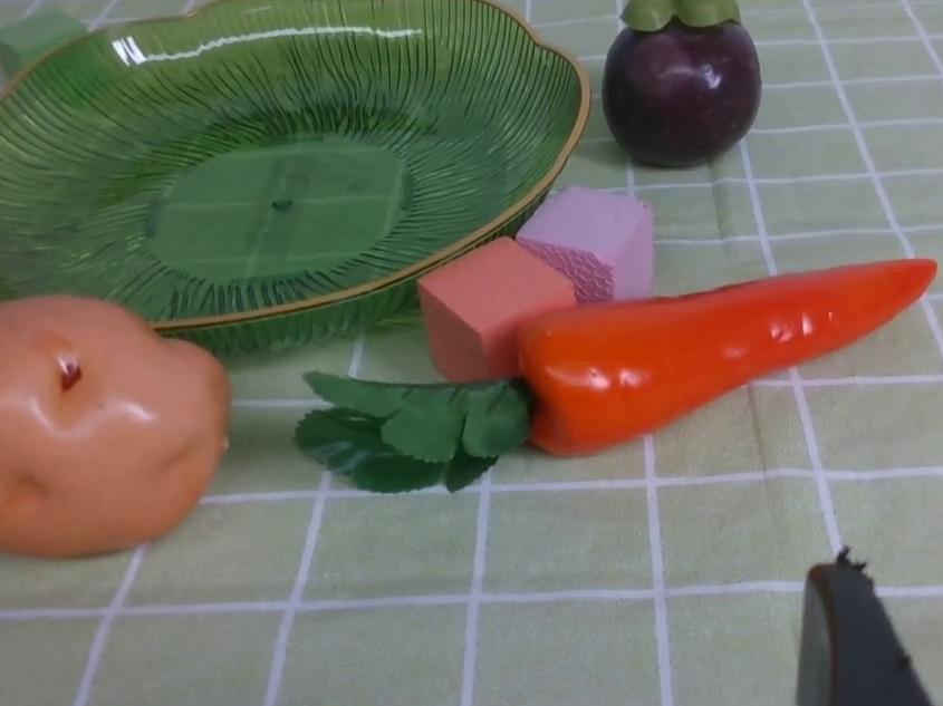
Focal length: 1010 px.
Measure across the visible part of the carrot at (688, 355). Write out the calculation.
Real size ≈ 19.7 cm
Edges: (302, 451), (918, 298)
Apparent size = √((918 − 302)² + (451 − 298)²) = 635 px
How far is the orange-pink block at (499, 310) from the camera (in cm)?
32.3
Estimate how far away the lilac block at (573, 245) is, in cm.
34.7
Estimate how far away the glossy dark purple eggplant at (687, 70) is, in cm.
38.8
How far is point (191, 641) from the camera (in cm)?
26.1
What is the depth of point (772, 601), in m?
0.26
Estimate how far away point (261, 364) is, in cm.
33.9
